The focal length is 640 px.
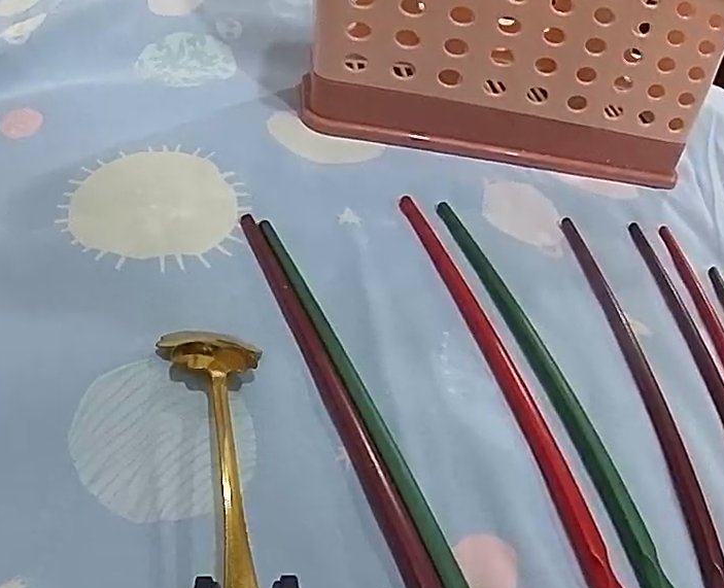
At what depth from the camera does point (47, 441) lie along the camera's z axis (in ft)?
0.471

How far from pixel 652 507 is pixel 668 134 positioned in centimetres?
18.6

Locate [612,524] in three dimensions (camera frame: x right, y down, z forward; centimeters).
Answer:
(7.1, 5.9, 15.7)

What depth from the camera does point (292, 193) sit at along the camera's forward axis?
0.229 m

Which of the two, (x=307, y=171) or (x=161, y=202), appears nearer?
(x=161, y=202)

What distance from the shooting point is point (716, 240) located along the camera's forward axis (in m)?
0.266

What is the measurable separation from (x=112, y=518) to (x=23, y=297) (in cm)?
8.2

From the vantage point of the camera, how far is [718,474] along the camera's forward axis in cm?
17.5

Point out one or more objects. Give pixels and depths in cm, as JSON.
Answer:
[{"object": "gold spoon", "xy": [230, 483], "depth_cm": 14.0}, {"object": "pink basket", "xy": [513, 20], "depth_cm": 23.3}]

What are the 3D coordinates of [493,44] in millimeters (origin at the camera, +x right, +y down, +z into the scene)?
(55, -101, 238)

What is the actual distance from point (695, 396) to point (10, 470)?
8.36 inches

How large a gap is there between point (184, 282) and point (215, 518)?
7.9cm

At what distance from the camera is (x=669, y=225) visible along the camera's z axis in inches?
10.43

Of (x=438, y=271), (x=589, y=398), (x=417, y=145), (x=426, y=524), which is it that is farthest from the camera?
(x=417, y=145)

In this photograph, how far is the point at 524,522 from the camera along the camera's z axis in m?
0.153

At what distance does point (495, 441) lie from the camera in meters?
0.168

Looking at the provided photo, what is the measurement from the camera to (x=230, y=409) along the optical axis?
0.527 feet

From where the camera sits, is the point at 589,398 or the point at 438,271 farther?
the point at 438,271
